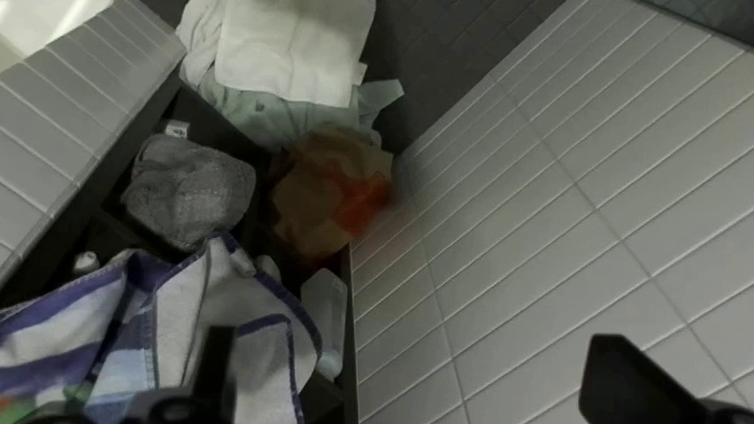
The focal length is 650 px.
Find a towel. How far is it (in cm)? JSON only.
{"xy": [300, 12], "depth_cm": 126.0}
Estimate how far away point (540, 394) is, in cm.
68.1
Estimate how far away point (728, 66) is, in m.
0.760
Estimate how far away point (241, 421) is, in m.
0.573
